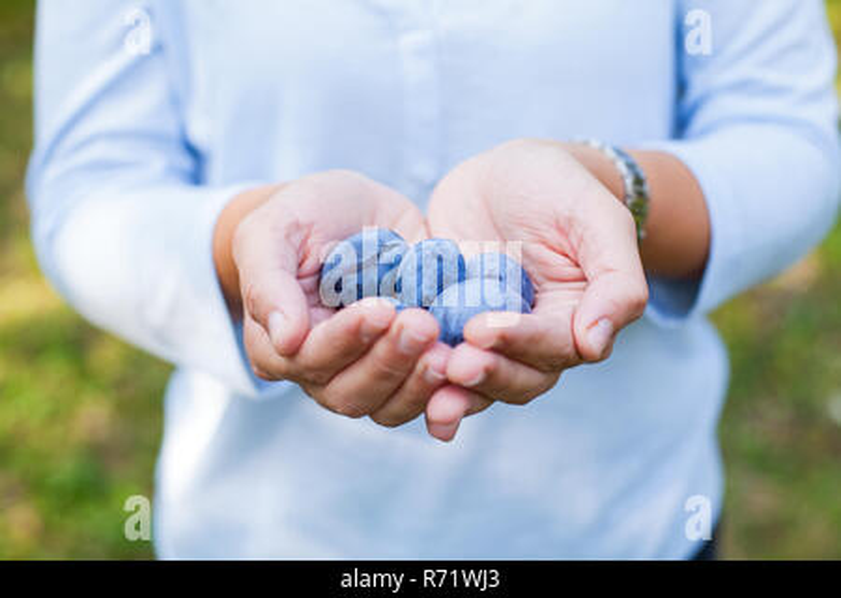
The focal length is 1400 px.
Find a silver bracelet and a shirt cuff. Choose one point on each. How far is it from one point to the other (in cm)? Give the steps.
Silver bracelet: at (628, 182), depth ≈ 66.6 cm
Shirt cuff: at (720, 253), depth ≈ 68.7 cm
Offset in the image plane ≈ 5.8 cm
Depth offset = 68.7 − 66.6 = 2.1 cm
Total distance = √(offset in the image plane² + depth offset²) = √(5.8² + 2.1²) = 6.2 cm
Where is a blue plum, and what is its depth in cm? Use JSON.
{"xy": [473, 305], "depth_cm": 61.6}
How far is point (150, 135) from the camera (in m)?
0.721
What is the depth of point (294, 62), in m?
0.680
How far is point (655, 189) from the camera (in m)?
0.675
